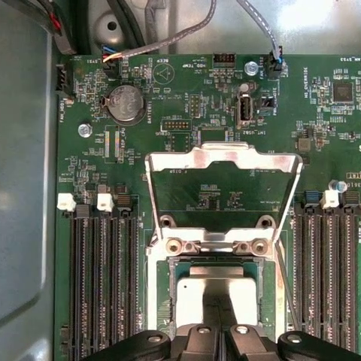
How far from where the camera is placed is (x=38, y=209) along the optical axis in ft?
0.53

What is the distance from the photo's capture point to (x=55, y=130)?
17.4 cm

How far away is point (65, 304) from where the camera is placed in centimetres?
16.9

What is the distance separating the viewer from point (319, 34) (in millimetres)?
180

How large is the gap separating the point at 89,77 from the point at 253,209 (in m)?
0.12

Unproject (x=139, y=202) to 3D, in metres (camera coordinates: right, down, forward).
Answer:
(-0.023, 0.012, 0.169)

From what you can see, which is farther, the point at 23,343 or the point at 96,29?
the point at 96,29

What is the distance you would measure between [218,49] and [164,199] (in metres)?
0.10

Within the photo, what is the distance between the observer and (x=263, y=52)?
18.1 cm

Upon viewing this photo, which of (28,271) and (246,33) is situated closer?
(28,271)

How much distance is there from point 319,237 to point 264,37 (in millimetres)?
125

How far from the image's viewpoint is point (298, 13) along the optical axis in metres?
0.18

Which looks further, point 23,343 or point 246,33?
point 246,33

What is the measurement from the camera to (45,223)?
0.544 feet

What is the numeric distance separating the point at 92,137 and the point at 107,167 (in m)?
0.02

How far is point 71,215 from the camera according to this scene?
159 mm

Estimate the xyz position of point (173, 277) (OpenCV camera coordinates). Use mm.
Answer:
(-4, 53, 162)

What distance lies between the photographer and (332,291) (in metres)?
0.16

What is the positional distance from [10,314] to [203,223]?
3.97 inches

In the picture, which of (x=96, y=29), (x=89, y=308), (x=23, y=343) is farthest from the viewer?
(x=96, y=29)

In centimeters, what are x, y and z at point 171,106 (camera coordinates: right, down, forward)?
(-0.5, -4.2, 17.0)

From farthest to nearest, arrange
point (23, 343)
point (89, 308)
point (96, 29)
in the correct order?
1. point (96, 29)
2. point (89, 308)
3. point (23, 343)
